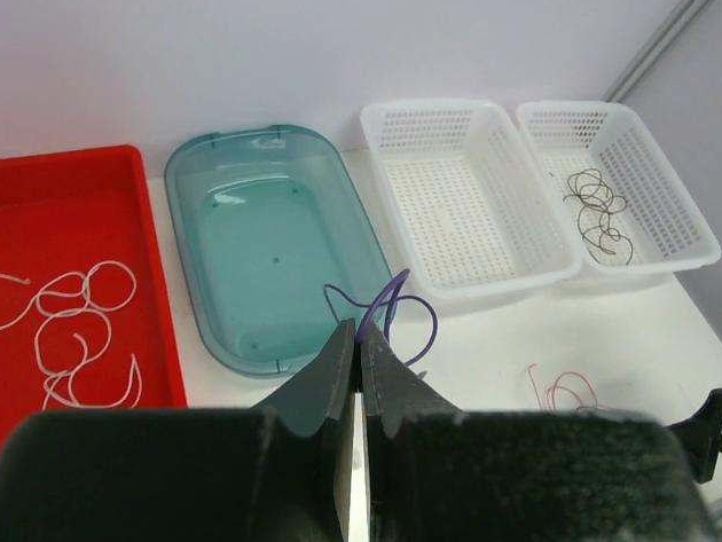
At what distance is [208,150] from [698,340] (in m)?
0.87

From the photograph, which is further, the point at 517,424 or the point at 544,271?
the point at 544,271

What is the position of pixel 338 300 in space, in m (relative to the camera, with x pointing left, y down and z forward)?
(0.038, 0.046, 0.660)

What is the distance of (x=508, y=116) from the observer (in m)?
0.78

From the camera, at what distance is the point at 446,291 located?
579 millimetres

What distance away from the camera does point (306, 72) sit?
62.8 cm

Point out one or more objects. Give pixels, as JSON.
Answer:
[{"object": "purple strand", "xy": [391, 308]}]

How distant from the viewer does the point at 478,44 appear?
688 mm

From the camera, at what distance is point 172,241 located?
63.6 centimetres

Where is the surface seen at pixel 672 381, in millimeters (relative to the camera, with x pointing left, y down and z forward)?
(-488, 173, 699)

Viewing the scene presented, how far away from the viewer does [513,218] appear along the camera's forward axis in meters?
0.77

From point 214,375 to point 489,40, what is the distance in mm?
634

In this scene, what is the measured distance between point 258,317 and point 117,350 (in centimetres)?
18.0

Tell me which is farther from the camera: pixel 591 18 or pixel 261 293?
pixel 591 18

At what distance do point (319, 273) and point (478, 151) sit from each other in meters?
0.39

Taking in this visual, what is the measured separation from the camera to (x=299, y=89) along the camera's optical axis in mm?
651

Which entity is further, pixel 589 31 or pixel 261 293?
pixel 589 31

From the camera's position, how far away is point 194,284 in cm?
54.1
